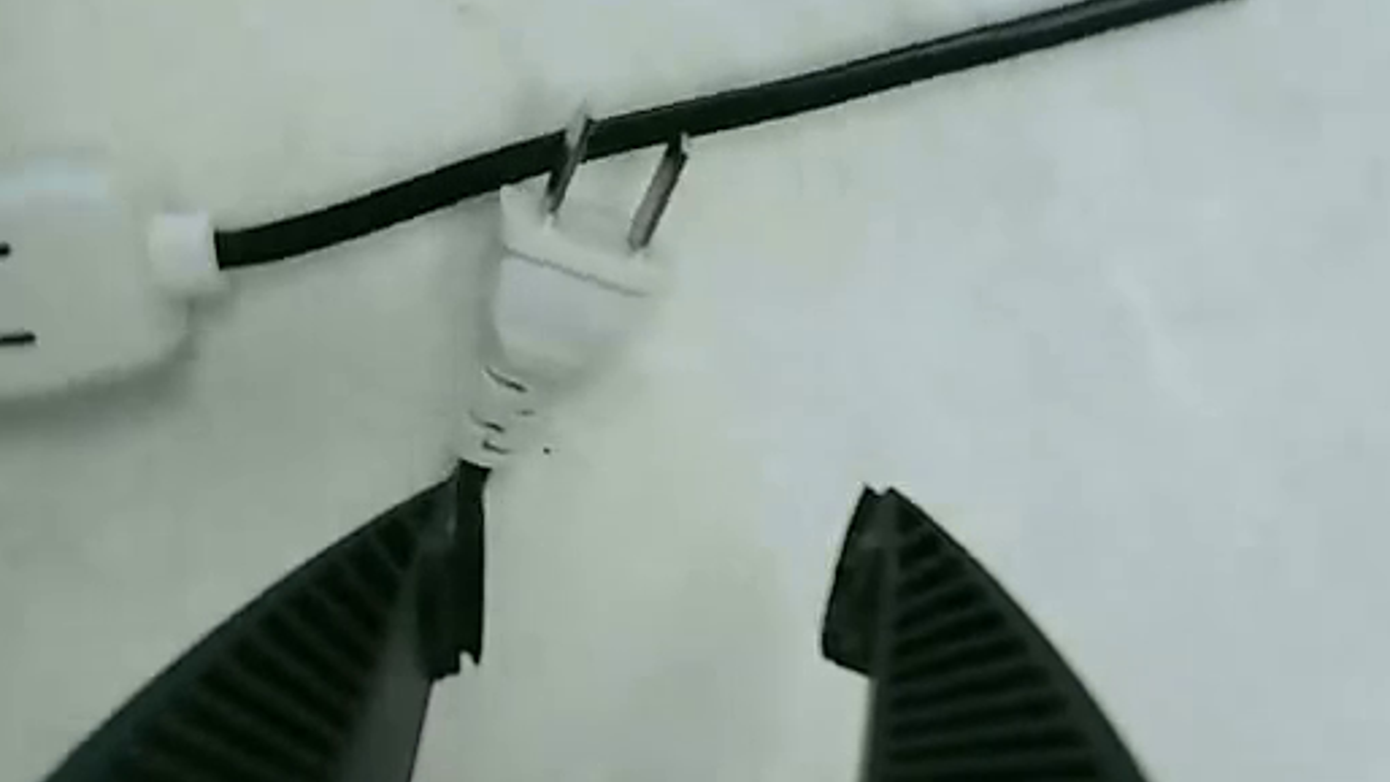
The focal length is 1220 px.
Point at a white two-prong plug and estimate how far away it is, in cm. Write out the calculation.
Position in the image: (582, 271)
Edges: (494, 284), (646, 310)
Apparent span = √((646 - 494)² + (310 - 284)²) = 154 px
Actual span ≈ 2.1 cm
Depth = focal length · actual span / apparent span = 1220 · 2.1 / 154 = 16.6 cm
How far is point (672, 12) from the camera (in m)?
0.155
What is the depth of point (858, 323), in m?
0.165
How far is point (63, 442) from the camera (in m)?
0.184
